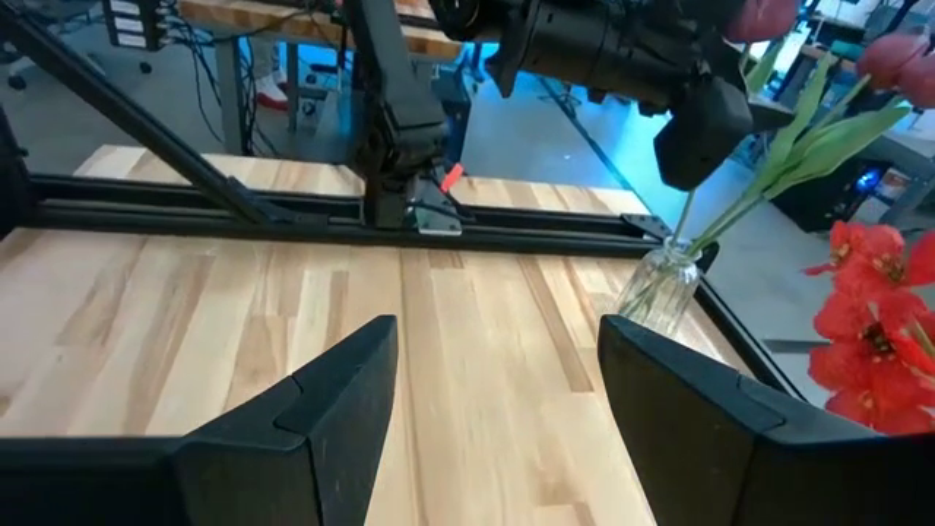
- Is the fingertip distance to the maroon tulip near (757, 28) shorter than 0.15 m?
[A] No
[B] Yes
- A
